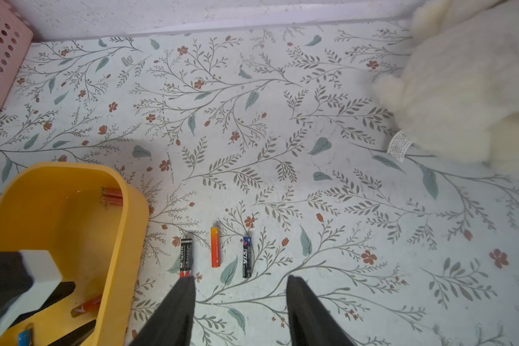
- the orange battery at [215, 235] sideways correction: 32 millimeters left
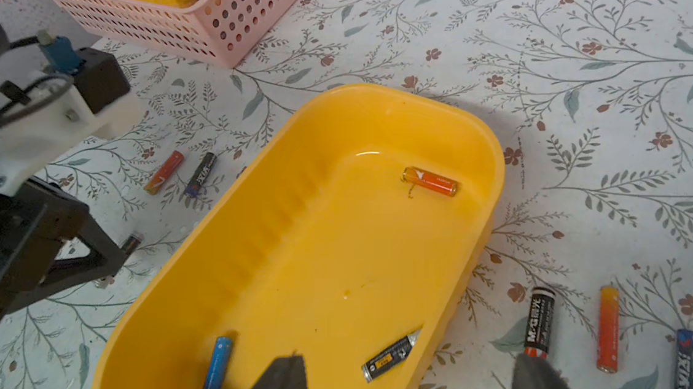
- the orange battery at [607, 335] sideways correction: 110 millimeters right
